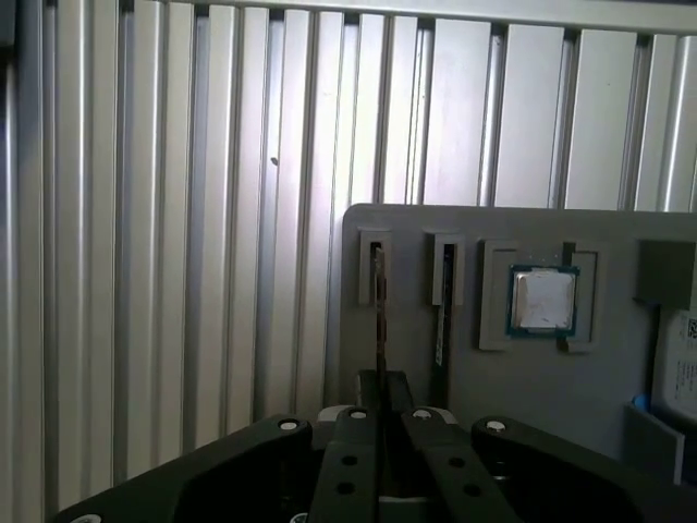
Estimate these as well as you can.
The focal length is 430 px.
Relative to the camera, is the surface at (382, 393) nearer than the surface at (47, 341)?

yes

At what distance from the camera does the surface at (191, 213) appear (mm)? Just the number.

235

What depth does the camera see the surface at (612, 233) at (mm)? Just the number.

229

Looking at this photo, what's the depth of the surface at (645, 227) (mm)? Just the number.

229

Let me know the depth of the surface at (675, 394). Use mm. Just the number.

215

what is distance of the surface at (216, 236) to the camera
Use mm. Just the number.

236

